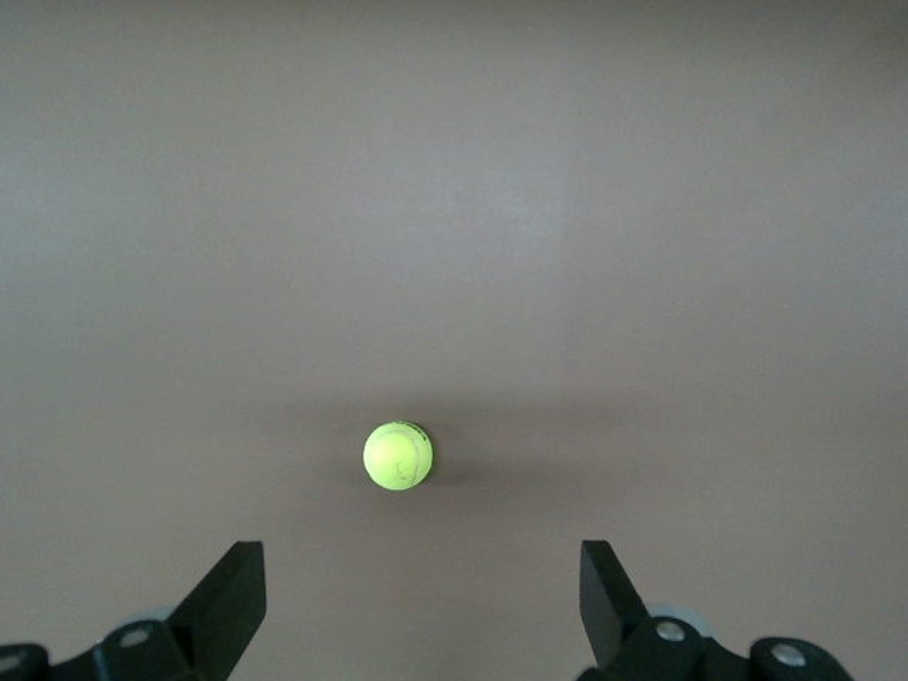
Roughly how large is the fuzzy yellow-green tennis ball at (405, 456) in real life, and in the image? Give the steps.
Real size ≈ 6.4 cm
Edges: (363, 456), (432, 456)
Size in pixels = 432 - 363 = 69 px
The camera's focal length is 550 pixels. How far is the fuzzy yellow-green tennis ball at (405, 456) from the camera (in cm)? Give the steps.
Distance from the camera = focal length * real size / size in pixels = 550 * 6.4 / 69 = 51.0 cm
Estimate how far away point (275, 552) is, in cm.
57.5
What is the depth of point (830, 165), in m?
0.52
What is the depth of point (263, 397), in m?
0.56
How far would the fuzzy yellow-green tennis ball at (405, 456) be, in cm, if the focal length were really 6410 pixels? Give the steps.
Distance from the camera = focal length * real size / size in pixels = 6410 * 6.4 / 69 = 594.6 cm
